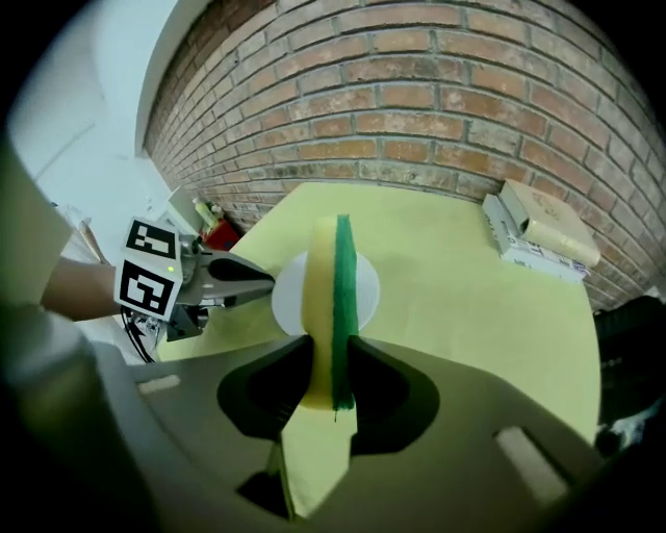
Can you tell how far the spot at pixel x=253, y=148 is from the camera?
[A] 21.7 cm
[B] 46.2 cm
B
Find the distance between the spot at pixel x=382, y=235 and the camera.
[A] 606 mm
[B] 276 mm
B
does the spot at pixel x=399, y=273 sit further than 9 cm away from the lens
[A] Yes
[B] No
A
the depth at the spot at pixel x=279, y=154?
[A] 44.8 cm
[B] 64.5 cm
A
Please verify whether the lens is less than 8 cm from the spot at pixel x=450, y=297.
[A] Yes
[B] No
B
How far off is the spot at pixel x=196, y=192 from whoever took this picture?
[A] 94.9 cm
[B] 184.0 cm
A
